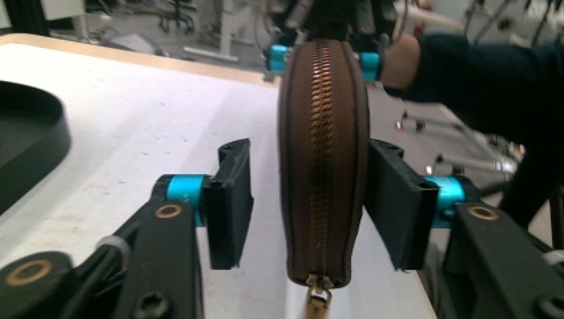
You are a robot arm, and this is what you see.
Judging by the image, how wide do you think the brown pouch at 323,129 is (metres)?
0.027 m

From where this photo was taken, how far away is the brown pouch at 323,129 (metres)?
0.086 m

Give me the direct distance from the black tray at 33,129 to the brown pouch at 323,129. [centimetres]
29.0 cm

